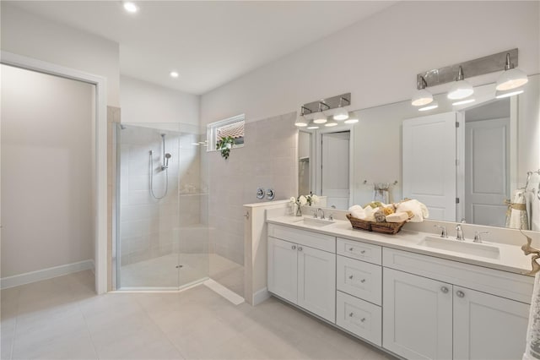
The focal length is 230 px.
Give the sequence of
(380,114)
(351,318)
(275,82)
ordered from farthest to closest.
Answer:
1. (275,82)
2. (380,114)
3. (351,318)

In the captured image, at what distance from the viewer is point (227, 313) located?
7.28 ft

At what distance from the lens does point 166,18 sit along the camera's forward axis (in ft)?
7.44

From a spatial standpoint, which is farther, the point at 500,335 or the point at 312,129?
the point at 312,129

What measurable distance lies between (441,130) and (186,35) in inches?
106

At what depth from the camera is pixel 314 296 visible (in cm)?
206

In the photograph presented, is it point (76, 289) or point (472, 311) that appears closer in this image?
point (472, 311)

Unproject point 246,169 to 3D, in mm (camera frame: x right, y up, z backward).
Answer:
(-351, 159, -3467)

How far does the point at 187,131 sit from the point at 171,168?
55cm

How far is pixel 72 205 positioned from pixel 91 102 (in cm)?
147

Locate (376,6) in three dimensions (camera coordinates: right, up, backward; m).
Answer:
(0.97, 1.58, -2.09)

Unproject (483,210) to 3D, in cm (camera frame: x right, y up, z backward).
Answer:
(156, -22, -168)

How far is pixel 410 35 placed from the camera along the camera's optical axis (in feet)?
6.54

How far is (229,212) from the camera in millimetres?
3721

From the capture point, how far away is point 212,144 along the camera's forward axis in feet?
13.9

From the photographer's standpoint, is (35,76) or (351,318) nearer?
(351,318)

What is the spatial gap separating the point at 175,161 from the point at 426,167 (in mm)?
2758

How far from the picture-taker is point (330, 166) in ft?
8.37

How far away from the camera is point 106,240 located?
2580mm

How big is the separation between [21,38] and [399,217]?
3.70 meters

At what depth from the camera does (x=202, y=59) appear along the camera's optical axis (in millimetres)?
3062

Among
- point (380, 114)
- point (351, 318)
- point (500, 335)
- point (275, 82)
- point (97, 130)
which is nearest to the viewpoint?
point (500, 335)

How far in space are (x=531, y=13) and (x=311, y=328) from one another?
2.80 metres
